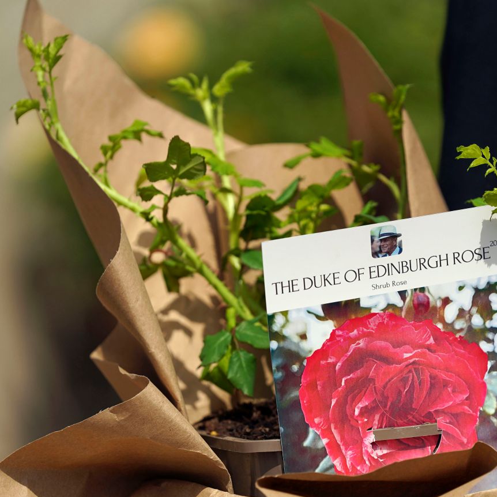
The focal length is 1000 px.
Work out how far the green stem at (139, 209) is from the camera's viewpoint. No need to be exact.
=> 654 mm
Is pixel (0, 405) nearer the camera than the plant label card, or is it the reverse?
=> the plant label card
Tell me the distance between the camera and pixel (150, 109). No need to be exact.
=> 736 mm
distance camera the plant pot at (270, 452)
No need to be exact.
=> 550 mm
